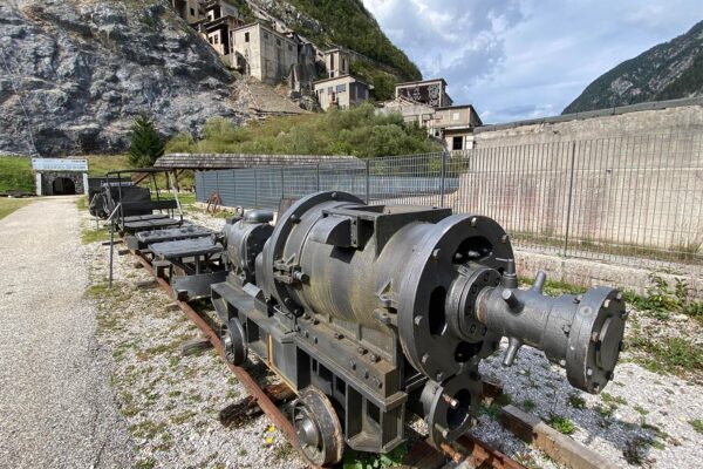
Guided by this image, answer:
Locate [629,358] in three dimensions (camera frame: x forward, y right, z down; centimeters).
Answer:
(435, 333, 148)

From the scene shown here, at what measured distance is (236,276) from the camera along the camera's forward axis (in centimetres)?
420

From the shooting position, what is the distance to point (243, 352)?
3.71 metres

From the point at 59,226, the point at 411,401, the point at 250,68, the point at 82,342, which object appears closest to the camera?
the point at 411,401

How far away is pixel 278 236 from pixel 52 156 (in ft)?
210

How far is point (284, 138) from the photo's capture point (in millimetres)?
43188

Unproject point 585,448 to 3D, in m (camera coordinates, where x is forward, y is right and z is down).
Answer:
(2.60, 1.67, 1.53)

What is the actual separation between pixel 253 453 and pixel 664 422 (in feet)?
11.6

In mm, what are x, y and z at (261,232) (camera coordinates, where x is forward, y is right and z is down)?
(3898, -961, -19)

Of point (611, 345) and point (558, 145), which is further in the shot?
point (558, 145)

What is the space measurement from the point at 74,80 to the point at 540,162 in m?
67.0

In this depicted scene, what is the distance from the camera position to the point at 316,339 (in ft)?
8.38

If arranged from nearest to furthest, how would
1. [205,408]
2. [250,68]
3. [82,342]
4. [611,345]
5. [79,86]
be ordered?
[611,345] < [205,408] < [82,342] < [79,86] < [250,68]

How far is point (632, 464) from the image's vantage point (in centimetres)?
269

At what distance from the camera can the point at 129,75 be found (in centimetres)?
5809

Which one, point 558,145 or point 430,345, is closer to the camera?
point 430,345

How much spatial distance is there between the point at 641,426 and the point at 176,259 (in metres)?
6.63

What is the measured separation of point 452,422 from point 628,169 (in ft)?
26.4

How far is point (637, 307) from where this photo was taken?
5.80 metres

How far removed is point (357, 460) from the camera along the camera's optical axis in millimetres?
2621

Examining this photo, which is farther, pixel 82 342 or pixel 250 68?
pixel 250 68

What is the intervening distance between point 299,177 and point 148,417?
1283 centimetres

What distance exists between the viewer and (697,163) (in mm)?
6977
